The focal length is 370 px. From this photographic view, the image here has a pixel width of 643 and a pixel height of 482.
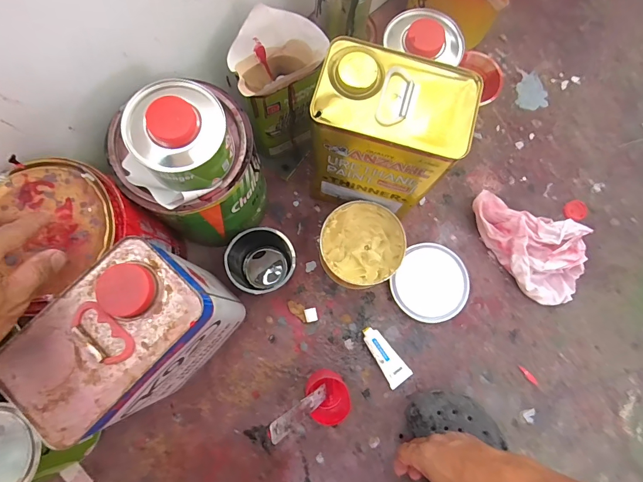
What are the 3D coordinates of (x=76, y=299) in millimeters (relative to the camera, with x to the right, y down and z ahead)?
(-219, 53, 327)

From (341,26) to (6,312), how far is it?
48.2 centimetres

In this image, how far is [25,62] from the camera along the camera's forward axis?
33.6 cm

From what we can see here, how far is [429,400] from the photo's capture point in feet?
1.687

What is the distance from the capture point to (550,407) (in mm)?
550

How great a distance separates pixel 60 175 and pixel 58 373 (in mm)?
209

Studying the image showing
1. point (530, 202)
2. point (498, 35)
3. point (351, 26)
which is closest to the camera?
point (351, 26)

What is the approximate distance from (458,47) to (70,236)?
50.5 cm

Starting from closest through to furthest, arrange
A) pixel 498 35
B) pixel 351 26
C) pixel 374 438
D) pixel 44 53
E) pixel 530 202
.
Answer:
1. pixel 44 53
2. pixel 351 26
3. pixel 374 438
4. pixel 530 202
5. pixel 498 35

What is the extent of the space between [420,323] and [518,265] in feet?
0.572

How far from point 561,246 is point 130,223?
595mm

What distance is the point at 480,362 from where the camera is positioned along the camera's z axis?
563 millimetres

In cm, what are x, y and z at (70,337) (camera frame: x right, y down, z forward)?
(-22.0, 8.4, 31.9)

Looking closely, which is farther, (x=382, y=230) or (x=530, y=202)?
(x=530, y=202)

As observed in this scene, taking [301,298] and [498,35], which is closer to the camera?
[301,298]

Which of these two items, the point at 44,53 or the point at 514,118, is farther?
the point at 514,118

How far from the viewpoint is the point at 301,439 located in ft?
1.750

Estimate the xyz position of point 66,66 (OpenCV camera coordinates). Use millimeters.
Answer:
(-254, -173, 363)

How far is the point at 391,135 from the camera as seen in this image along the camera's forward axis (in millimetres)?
373

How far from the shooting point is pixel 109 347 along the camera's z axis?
0.318 metres

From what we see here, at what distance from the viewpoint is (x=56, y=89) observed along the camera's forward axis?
37.0 cm

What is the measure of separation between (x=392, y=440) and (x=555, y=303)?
329 millimetres

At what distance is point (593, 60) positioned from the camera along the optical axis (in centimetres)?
71.7
